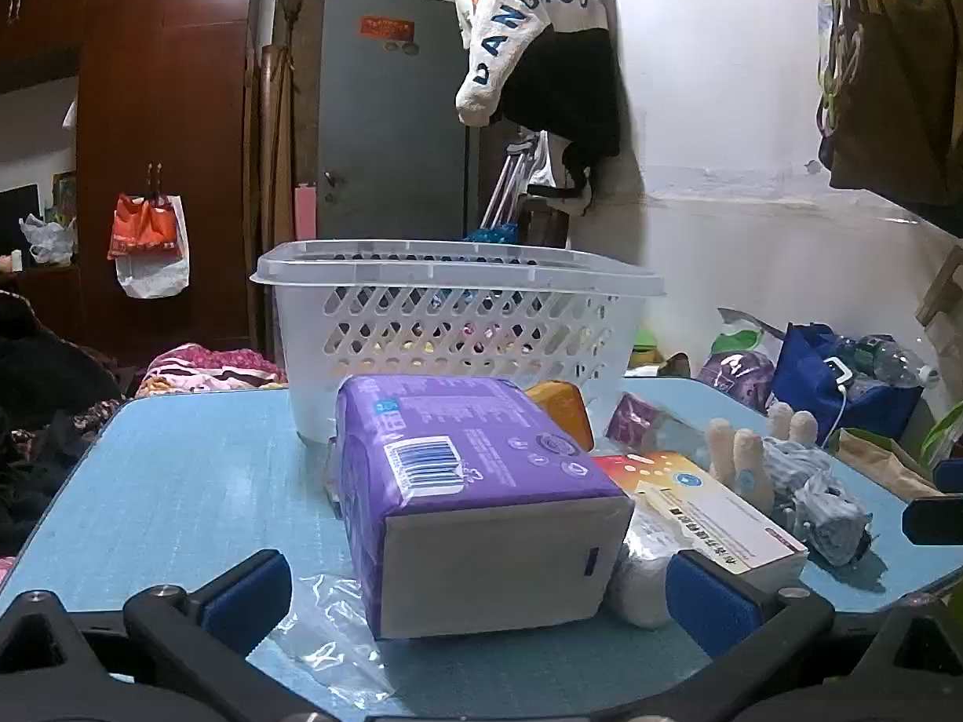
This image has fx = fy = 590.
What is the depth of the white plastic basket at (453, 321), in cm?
41.4
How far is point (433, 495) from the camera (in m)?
0.194
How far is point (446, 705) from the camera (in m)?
0.200
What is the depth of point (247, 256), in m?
2.342
